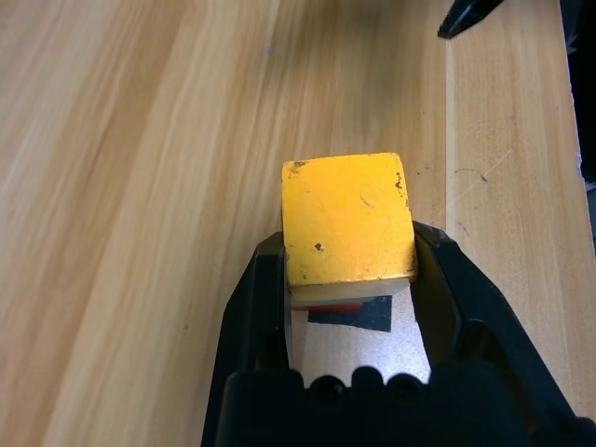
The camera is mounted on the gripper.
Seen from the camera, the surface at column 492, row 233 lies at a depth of 236 millimeters.
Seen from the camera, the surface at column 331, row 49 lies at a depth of 293 millimeters.
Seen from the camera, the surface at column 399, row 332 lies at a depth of 217 millimeters.
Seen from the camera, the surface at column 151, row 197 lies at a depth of 252 millimeters.
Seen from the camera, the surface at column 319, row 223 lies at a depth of 115 millimeters.
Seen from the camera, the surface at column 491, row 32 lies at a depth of 294 millimeters.
